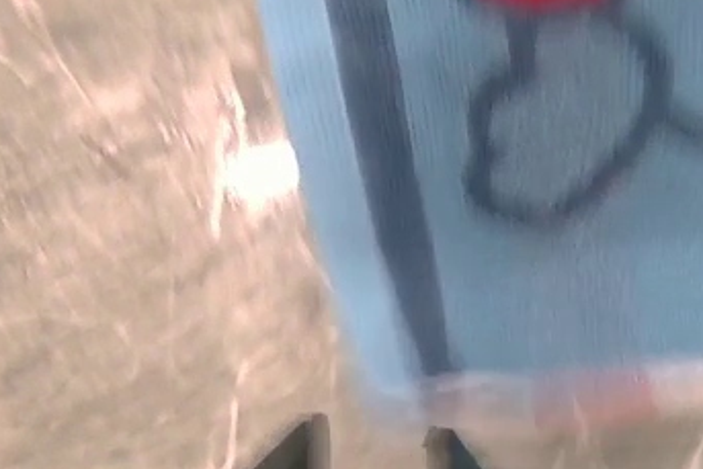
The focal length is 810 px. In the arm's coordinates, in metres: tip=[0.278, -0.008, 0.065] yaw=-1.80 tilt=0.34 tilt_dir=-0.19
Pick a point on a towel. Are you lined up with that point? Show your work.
Towel: at (660, 128)
Spot straight below the gripper: (390, 299)
Gap right in the picture ≈ 0.059 m
Gap up in the picture ≈ 0.045 m
Picture right, in the arm's axes = (cos(yaw), sin(yaw)) = (cos(-1.80), sin(-1.80)) = (-0.227, -0.974)
Picture up, in the arm's axes = (-sin(yaw), cos(yaw)) = (0.974, -0.227)
Move = gap right · picture right + gap up · picture up = 0.059 · (-0.227, -0.974) + 0.045 · (0.974, -0.227) = (0.030, -0.068) m
Target = tip + move = (0.278, -0.008) + (0.030, -0.068) = (0.308, -0.076) m
Distance to move = √(0.030² + (-0.068)²) = 0.074 m
Lined up (within 0.02 m)? 0.074 ≥ 0.02, so no
